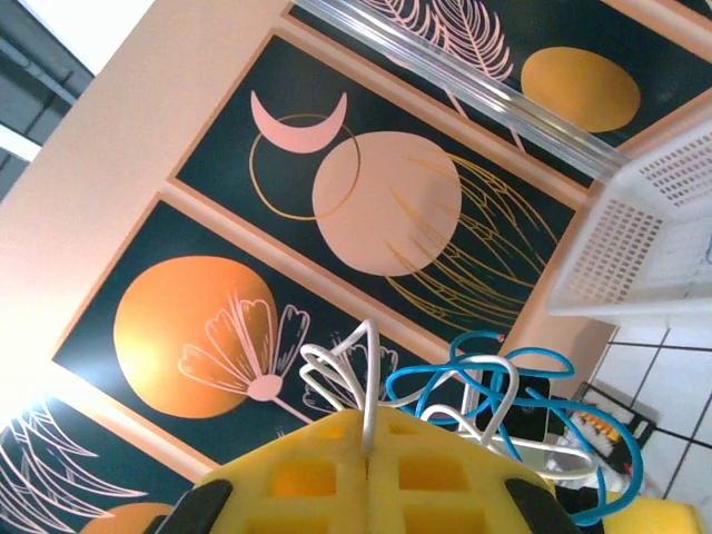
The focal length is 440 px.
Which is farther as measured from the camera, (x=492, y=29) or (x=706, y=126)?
(x=492, y=29)

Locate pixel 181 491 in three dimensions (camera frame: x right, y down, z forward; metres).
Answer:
(-0.270, 0.342, 0.678)

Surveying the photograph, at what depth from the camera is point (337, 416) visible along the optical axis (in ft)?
0.284

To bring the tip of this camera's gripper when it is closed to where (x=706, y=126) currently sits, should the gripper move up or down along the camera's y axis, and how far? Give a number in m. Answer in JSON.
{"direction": "up", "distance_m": 0.207}

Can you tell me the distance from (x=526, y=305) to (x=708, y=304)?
0.375 m

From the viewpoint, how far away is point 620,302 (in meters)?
0.641

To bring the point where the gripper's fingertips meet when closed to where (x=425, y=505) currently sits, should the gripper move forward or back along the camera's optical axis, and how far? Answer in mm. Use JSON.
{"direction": "back", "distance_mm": 35}

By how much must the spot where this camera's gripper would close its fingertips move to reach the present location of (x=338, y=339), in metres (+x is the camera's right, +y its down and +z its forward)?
(-0.030, 0.076, 0.622)

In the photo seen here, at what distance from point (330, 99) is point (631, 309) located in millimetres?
562

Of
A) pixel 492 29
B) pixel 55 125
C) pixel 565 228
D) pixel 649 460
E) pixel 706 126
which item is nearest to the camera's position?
pixel 649 460

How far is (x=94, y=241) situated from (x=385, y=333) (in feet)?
1.633

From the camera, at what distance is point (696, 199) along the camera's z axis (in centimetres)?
60.6

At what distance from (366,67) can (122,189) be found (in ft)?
1.520

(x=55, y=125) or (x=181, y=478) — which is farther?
(x=55, y=125)

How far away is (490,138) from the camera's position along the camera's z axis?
2.489 ft

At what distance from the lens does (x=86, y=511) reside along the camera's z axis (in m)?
0.670

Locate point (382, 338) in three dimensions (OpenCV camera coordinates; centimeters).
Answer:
(4.3, 10.9, 71.7)

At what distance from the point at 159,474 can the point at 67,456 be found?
0.479 feet

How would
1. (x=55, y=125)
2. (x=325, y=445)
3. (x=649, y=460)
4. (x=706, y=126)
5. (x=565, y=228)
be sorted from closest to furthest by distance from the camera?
(x=325, y=445), (x=649, y=460), (x=706, y=126), (x=565, y=228), (x=55, y=125)

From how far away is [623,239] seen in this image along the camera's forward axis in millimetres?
659

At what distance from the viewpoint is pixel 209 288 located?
0.714m

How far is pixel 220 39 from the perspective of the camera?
0.759 metres

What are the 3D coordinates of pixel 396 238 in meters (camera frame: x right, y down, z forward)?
(0.068, -0.055, 0.737)

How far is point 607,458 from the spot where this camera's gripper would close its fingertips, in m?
0.524

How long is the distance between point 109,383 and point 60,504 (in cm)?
19.3

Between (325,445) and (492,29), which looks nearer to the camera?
(325,445)

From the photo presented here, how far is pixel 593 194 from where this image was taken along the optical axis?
752mm
